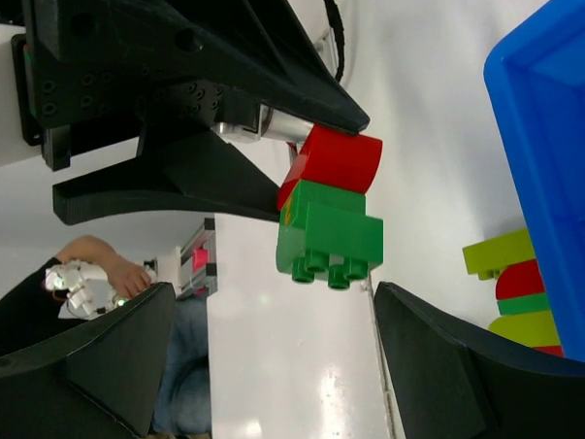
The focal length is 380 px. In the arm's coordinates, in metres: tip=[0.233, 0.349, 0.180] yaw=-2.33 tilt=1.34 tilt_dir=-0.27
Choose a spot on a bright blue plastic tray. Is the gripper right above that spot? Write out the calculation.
Bright blue plastic tray: at (534, 74)
Going straight down, the gripper lands at: (526, 292)
Offset right in the image ≈ 0.038 m
Offset up in the image ≈ 0.108 m
Image right, in the arm's axes = (cos(yaw), sin(yaw)) = (cos(-2.33), sin(-2.33)) = (-0.688, -0.725)
Image up, in the arm's axes = (-sin(yaw), cos(yaw)) = (0.725, -0.688)
Move = offset right × image right + offset up × image up = 0.038 × (-0.688, -0.725) + 0.108 × (0.725, -0.688) = (0.052, -0.102) m
Target = tip + move = (0.233, 0.349) + (0.052, -0.102) = (0.285, 0.247) m
Length of the move = √(0.052² + (-0.102)²) = 0.114 m
Lined up (within 0.02 m)? 0.114 ≥ 0.02, so no
